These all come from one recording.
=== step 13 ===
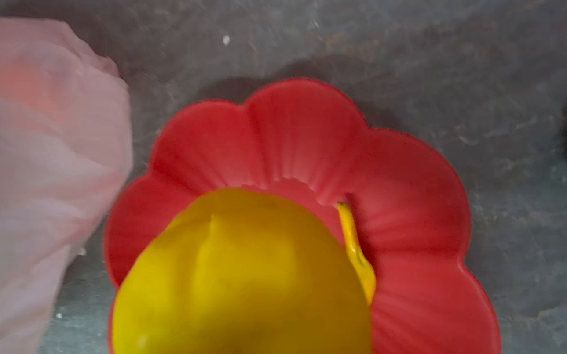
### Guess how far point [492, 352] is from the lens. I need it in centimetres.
Approximately 17.9 centimeters

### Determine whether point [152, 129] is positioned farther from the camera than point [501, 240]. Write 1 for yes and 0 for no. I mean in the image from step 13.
1

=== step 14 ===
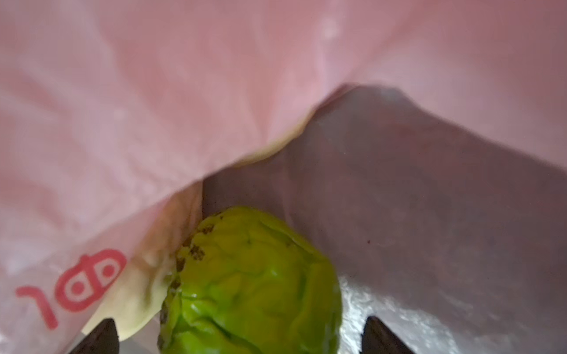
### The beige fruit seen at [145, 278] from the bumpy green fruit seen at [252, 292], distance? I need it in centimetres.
Approximately 4.6 centimeters

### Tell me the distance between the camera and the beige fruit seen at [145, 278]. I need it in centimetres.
Approximately 11.1 centimeters

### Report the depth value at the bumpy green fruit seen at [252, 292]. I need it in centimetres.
Approximately 10.0 centimeters

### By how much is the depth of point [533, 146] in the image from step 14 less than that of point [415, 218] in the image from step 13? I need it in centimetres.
8.0 centimeters

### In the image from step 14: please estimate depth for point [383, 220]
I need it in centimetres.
Approximately 14.0 centimeters

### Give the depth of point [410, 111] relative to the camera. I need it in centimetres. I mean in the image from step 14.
Approximately 13.8 centimeters

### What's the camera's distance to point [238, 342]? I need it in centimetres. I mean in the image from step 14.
Approximately 9.6 centimeters

